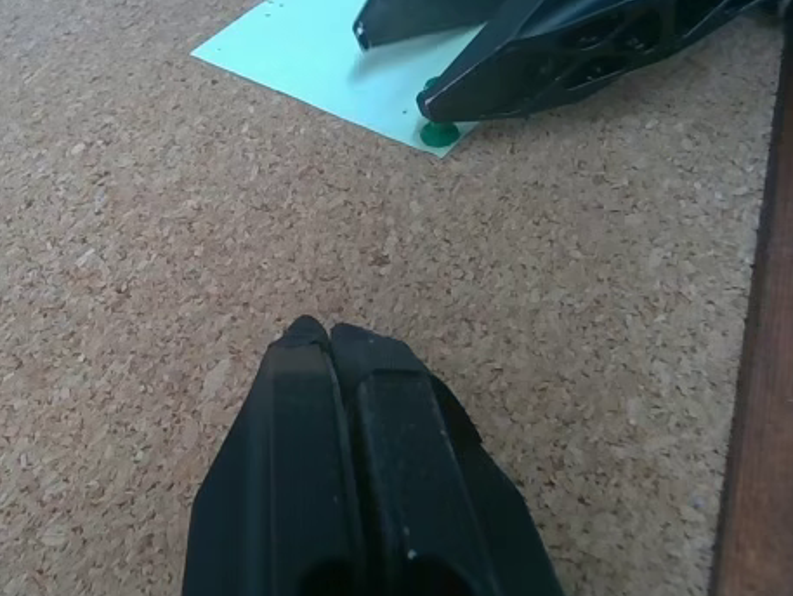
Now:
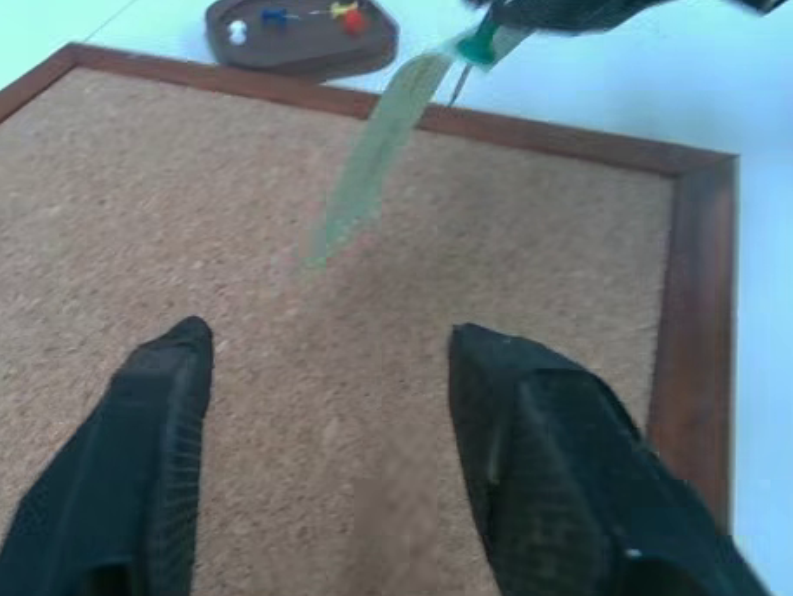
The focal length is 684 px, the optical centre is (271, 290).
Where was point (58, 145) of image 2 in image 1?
out of view
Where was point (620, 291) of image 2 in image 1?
[704, 143]
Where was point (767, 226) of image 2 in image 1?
out of view
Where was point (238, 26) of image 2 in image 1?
out of view
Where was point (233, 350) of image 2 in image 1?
[103, 265]
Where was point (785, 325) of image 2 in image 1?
out of view
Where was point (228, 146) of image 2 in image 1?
out of view
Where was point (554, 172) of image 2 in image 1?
out of view
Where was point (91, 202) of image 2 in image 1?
out of view
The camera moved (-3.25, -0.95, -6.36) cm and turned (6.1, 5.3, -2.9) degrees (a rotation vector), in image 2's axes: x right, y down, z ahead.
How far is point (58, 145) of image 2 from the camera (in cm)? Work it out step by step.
Match in image 1: out of view, so can't triangulate
Depth by eye ~ 27.0 cm
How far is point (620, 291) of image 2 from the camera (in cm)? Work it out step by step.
Match in image 1: (704, 143)
Lens distortion: small
With the camera's turn undone = (704, 143) rotated by (-6.1, -5.3, 2.9) degrees = (619, 242)
Shift in y = 242 - 291 = -49 px
Pixels from centre = 242 - 290 = -48 px
Depth = (focal length * move down - pixels from centre * move ahead) / shift = (684 * (-0.95) - (-48) * (-6.36)) / (-49) = (-649.8 - 305.28) / (-49) = -955.08 / (-49) = 19.5 cm
